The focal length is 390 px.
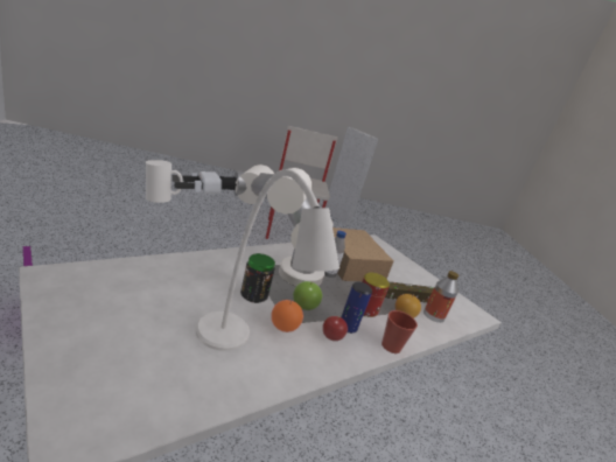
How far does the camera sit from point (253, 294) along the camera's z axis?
3.381 feet

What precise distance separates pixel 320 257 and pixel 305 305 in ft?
1.666

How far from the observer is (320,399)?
1.807 meters

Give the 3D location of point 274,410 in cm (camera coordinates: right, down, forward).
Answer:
(-6.7, 36.1, 77.9)

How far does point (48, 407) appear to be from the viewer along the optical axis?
0.638 meters

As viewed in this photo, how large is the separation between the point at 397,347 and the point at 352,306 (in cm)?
14.9

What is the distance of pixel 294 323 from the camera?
3.084 ft

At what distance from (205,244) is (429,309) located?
1.976 m

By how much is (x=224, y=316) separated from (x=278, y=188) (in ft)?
1.267

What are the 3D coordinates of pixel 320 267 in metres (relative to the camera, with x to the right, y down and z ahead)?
(0.017, 0.054, 0.561)

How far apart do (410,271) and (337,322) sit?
1.929 feet

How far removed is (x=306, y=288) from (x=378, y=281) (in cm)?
20.8

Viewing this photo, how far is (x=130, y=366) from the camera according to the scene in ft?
2.482

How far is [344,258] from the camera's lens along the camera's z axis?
4.171 feet

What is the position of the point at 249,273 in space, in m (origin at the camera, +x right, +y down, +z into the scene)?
(-0.155, 0.113, 1.015)

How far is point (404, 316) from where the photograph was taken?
1.030 m

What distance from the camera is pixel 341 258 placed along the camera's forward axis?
1257 millimetres

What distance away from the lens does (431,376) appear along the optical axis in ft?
7.077
